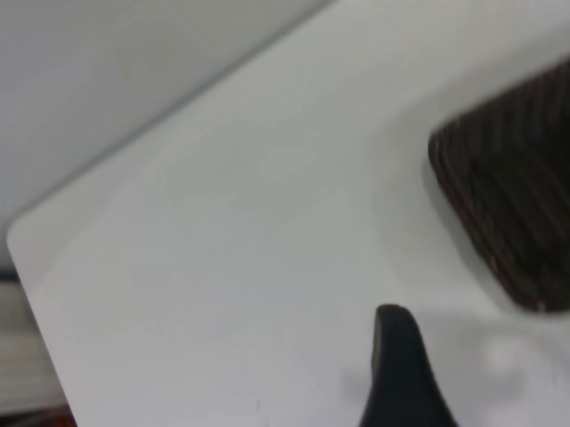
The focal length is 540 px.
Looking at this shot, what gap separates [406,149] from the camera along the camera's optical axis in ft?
1.974

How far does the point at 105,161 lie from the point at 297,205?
0.274 m

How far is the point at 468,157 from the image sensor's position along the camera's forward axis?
54.0cm

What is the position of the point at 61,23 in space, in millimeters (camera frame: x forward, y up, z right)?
(545, 195, -226)

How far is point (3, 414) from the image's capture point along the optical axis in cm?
78.0

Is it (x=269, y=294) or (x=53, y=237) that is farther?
(x=53, y=237)

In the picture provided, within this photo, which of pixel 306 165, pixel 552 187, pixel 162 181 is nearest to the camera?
pixel 552 187

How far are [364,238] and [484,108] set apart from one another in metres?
0.187

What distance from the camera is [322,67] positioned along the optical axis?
0.653 meters

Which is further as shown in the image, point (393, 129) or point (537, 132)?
point (393, 129)

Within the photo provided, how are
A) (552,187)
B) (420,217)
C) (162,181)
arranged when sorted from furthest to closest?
(162,181) > (420,217) > (552,187)

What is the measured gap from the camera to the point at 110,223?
700mm

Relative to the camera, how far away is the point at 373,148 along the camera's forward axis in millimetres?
613

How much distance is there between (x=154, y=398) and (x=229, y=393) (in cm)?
9.3

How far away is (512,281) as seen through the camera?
478 mm

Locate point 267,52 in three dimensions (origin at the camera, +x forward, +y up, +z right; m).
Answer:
(0.679, 0.209, -0.029)

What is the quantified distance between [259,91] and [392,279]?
0.282 m

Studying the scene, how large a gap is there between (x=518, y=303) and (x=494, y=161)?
153mm

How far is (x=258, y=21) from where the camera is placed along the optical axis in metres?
0.668

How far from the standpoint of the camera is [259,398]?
0.597m

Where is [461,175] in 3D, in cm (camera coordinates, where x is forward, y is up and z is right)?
(52.7, 4.3, 16.4)

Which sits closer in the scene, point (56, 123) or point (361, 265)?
point (361, 265)

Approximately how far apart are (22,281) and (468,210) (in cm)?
56.6
